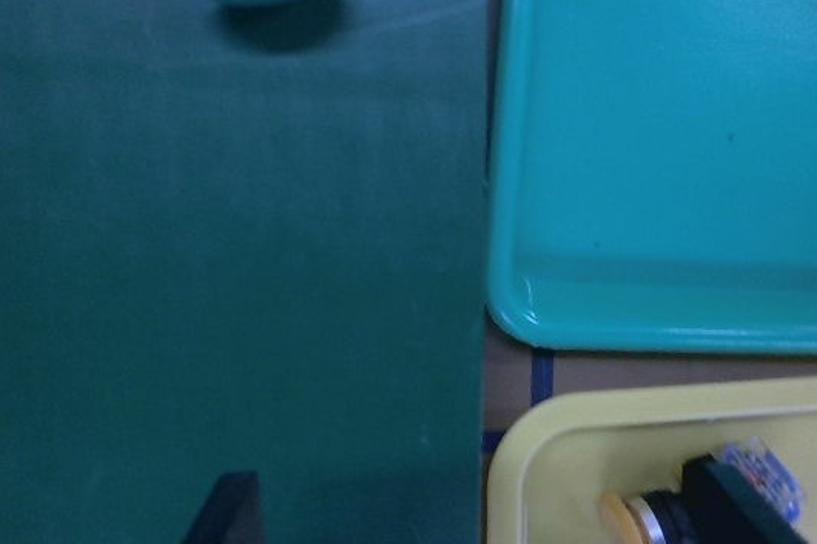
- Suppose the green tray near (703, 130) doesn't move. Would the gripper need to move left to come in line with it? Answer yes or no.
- No.
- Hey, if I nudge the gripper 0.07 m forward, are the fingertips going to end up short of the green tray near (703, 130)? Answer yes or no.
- Yes.
